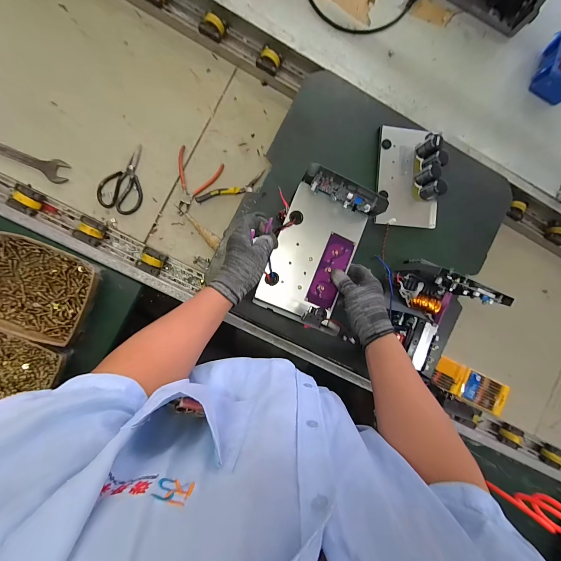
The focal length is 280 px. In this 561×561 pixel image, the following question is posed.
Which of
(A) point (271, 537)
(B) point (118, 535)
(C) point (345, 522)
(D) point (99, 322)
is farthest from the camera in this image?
(D) point (99, 322)

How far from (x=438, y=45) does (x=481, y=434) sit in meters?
1.00

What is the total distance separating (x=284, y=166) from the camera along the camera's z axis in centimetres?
65.5

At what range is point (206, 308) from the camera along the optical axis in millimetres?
395

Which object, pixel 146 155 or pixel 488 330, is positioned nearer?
pixel 146 155

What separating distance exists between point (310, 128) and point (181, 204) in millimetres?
357

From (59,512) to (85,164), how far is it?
74.1 cm

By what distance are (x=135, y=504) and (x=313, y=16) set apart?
899 mm

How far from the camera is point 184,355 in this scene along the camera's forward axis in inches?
14.78

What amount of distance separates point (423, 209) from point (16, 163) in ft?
3.11

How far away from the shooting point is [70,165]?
665 millimetres

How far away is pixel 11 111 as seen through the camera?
0.66m

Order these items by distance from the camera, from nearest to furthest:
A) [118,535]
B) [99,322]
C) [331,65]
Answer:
[118,535], [99,322], [331,65]

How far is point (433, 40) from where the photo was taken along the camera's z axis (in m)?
0.70

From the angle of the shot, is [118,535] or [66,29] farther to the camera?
[66,29]

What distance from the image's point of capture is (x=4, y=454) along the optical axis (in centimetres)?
19.4

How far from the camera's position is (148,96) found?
2.273 feet

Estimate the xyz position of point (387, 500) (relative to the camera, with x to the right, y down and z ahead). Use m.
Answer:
(0.092, 0.188, 0.242)

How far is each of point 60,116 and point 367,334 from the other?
33.53 inches

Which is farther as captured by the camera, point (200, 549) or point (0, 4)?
point (0, 4)

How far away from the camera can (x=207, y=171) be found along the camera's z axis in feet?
2.31

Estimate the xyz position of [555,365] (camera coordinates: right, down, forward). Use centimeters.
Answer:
(83.0, 25.7, 85.3)

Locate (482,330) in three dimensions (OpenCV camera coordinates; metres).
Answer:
(0.614, 0.152, 0.858)
